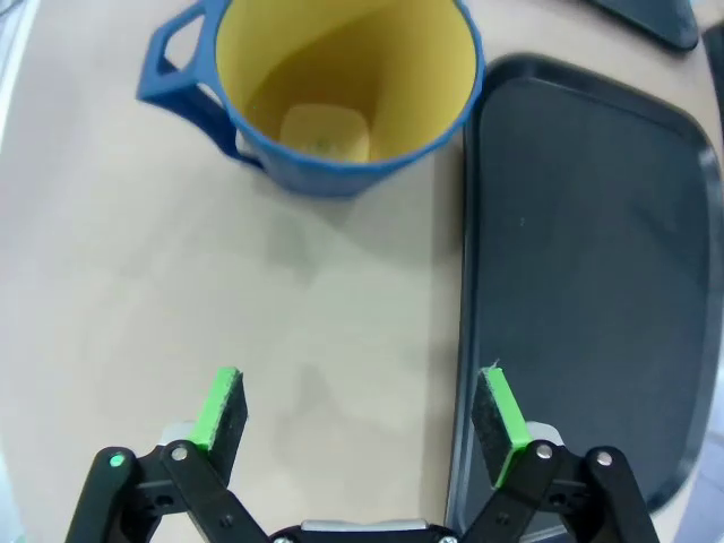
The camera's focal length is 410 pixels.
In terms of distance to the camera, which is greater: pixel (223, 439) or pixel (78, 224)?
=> pixel (78, 224)
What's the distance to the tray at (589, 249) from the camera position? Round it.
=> Roughly 24 cm from the viewpoint.
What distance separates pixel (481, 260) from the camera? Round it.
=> I'd estimate 23 cm.
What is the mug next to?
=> It is next to a large dark tray, which lies to its right.
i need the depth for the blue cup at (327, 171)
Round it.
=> Somewhere near 10 cm.
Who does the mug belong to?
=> I can't tell from the photo who owns it.
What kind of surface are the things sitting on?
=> A plain, light beige surface.
